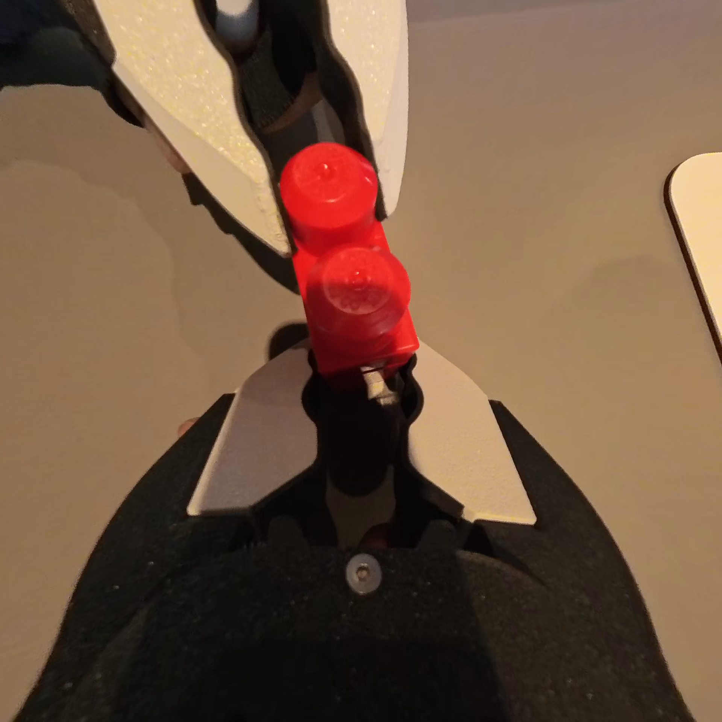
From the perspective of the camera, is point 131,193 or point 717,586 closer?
point 717,586

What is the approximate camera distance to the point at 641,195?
0.559 feet

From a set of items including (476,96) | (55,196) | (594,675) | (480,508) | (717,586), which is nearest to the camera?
(594,675)

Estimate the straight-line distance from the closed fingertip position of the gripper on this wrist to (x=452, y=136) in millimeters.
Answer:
137

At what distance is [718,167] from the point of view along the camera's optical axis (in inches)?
6.72

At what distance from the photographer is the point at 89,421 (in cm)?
13.9

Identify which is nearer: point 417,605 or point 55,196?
point 417,605

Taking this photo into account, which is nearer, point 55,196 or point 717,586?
point 717,586

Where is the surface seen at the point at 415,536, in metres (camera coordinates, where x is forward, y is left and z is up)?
(0.132, -0.024, -0.076)

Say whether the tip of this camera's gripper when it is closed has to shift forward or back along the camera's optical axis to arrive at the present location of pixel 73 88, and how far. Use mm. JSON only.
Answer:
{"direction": "forward", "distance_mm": 33}

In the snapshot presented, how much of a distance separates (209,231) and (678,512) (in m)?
0.26

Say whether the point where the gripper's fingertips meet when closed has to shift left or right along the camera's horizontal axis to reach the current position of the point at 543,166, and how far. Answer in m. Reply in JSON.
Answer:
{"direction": "right", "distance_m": 0.104}

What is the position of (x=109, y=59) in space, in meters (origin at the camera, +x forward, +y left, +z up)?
(0.071, 0.059, 0.070)

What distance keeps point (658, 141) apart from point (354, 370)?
237mm

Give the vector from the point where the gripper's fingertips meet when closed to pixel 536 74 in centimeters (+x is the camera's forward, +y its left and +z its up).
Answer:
(4.2, -10.7, 16.9)

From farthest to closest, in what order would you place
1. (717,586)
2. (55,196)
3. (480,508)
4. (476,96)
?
(476,96) → (55,196) → (717,586) → (480,508)

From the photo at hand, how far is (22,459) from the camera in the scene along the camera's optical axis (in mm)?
135

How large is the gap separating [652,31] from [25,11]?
36.6 cm

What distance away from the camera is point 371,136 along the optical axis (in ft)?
0.28

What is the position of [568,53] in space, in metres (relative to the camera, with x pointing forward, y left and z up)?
(0.191, -0.130, 0.194)

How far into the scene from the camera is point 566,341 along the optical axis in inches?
5.98

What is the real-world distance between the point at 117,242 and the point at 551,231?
231 mm

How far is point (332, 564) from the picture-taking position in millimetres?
51

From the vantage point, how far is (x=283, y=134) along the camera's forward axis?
174 mm

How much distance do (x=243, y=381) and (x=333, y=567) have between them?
4.33 inches

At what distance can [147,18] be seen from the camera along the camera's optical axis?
0.231 feet

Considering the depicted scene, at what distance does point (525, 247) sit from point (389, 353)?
0.414ft
